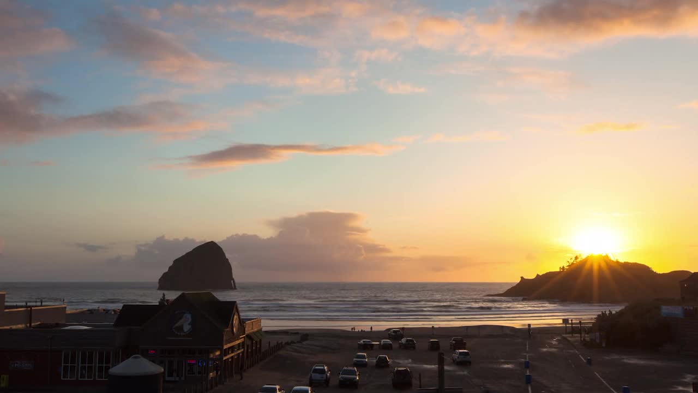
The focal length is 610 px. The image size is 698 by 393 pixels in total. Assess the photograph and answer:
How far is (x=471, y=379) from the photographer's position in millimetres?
51844

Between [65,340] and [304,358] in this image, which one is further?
[304,358]

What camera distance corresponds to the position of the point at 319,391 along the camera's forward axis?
45969 millimetres

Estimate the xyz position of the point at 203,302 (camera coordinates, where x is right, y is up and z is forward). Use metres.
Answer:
(-12.26, -8.95, 51.56)

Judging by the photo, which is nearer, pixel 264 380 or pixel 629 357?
pixel 264 380

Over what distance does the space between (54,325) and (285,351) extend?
25.7 metres

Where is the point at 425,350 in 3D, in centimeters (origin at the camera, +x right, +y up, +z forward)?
(934, -1872, 7456)

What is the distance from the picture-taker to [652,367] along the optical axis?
58688 millimetres

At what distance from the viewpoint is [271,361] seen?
6238 centimetres

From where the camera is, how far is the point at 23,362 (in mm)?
46156

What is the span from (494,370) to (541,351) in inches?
679

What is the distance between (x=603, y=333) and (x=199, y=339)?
177 ft

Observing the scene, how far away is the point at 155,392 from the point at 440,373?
18230mm

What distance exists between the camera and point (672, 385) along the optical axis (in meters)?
48.6

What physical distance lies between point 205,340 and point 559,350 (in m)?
44.2

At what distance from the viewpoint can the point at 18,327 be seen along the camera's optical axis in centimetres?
5219

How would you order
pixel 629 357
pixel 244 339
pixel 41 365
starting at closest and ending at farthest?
pixel 41 365, pixel 244 339, pixel 629 357

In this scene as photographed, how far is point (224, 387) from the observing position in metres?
46.3

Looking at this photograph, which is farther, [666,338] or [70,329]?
[666,338]

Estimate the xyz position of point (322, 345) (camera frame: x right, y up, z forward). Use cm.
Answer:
(-343, -1894, 7762)

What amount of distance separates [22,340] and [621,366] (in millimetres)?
53257

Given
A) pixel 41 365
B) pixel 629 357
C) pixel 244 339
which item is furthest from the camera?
pixel 629 357

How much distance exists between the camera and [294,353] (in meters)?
69.4
